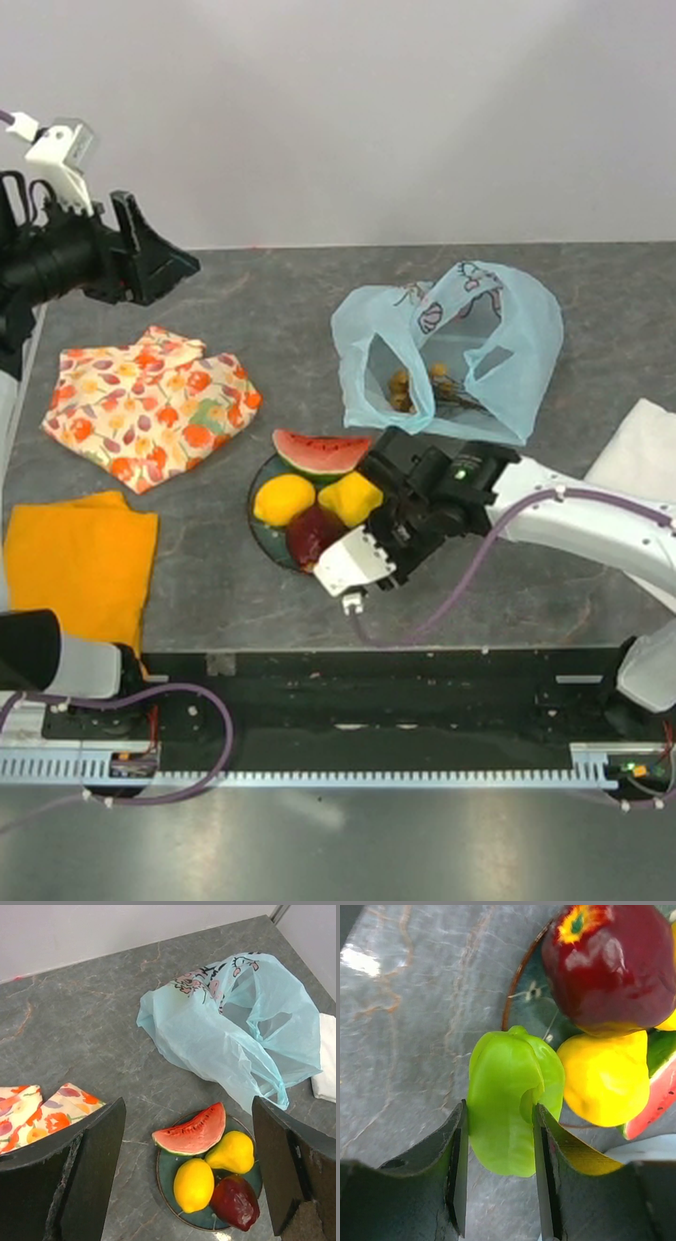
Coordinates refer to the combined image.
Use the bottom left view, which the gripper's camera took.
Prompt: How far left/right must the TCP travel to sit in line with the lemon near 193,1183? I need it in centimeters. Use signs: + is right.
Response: 0.6

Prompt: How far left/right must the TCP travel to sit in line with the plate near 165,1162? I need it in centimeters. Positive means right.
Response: -4.3

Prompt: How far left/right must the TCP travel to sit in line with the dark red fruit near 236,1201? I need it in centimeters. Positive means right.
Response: 7.5

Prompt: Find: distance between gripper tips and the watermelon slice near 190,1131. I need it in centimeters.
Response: 37.0

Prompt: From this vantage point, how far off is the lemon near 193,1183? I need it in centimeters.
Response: 45.9

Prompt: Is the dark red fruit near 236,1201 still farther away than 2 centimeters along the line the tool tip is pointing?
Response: yep

